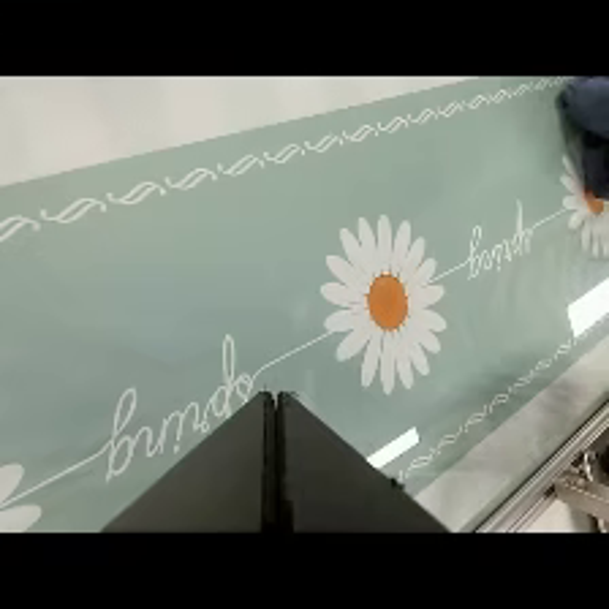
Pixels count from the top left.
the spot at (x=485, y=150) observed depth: 51.8 cm
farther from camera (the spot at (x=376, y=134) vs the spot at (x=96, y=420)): the spot at (x=376, y=134)
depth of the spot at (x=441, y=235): 47.7 cm
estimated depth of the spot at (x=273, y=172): 38.5 cm
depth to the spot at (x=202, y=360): 34.8 cm
